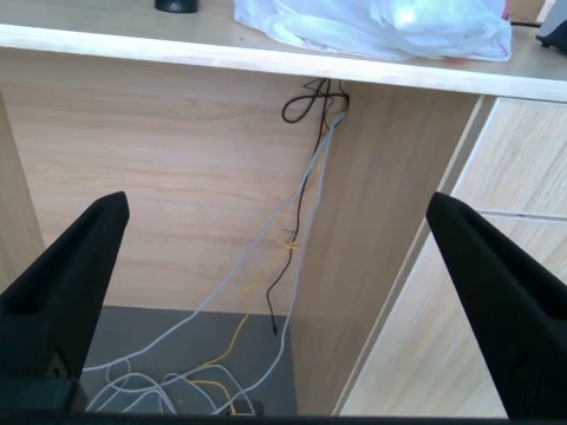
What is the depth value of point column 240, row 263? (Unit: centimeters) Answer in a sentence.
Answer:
The depth of point column 240, row 263 is 108.0 cm.
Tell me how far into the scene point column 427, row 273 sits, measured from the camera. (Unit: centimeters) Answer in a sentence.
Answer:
From the viewpoint of this photo, point column 427, row 273 is 51.8 cm away.
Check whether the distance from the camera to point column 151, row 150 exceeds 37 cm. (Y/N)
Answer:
Y
